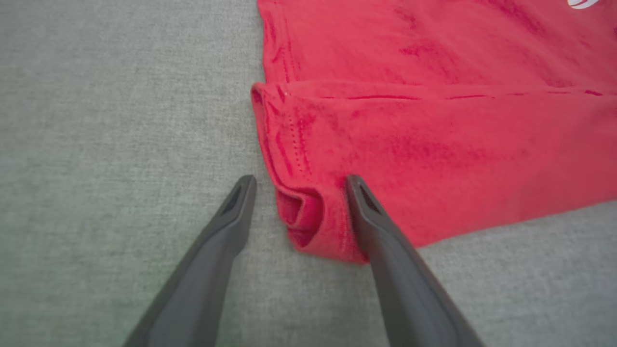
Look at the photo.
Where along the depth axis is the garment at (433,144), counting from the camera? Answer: The depth is 11.0 centimetres.
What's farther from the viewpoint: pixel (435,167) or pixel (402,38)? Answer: Probably pixel (402,38).
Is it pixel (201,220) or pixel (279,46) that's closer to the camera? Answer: Going with pixel (201,220).
